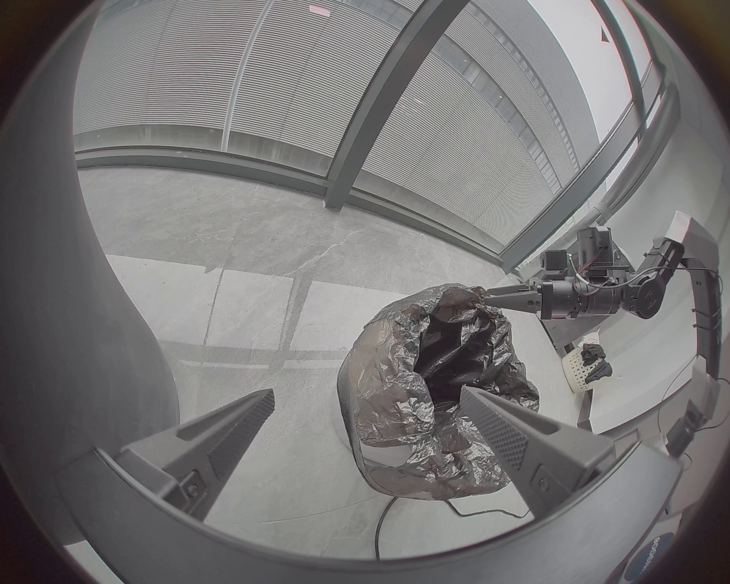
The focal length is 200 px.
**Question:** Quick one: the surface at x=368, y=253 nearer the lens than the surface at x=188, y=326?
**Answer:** No

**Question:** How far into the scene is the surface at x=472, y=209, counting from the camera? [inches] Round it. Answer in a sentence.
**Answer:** That's 40 inches.

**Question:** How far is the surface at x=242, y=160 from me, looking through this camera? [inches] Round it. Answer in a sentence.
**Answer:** I'd estimate 23 inches.

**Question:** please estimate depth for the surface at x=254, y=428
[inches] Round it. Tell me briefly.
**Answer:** Looks like 3 inches.

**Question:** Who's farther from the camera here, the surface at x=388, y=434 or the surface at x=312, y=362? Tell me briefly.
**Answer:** Looks like the surface at x=312, y=362.

